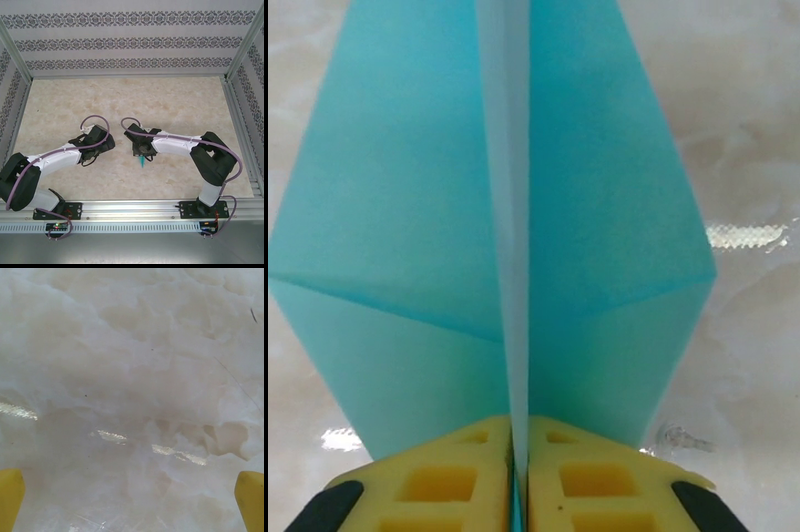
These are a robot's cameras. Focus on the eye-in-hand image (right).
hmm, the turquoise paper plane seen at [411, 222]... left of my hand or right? Left
